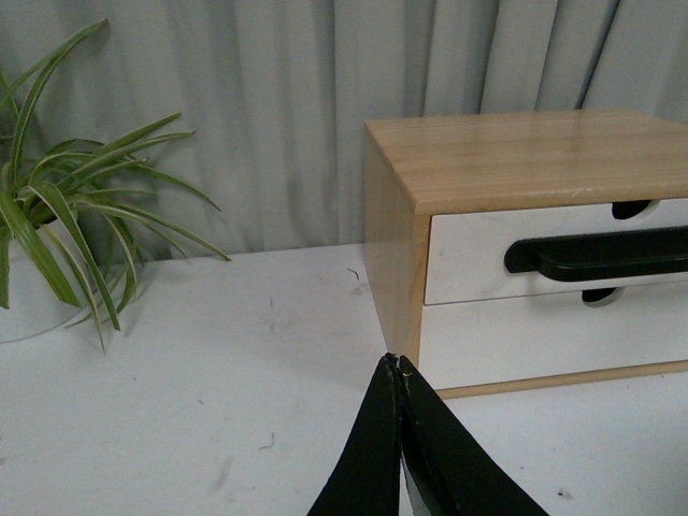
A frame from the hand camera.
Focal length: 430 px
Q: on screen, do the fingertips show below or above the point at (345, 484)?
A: above
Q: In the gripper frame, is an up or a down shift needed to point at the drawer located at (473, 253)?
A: down
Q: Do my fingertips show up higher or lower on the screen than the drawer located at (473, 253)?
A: lower
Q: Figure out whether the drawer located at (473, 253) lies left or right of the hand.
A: right
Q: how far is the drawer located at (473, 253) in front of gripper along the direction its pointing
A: 0.206 m
